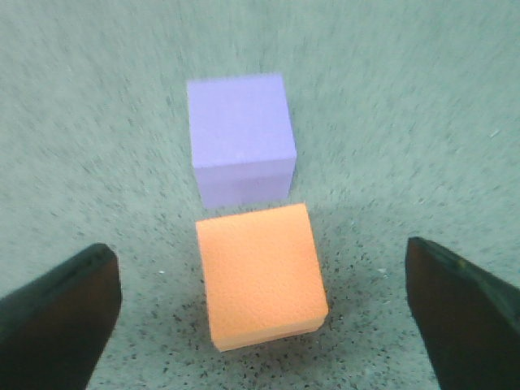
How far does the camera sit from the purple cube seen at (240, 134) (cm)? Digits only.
21.7

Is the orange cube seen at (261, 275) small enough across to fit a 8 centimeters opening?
yes

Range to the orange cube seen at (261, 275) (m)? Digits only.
0.183

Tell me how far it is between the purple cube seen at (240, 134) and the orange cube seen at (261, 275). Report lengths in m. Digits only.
0.077

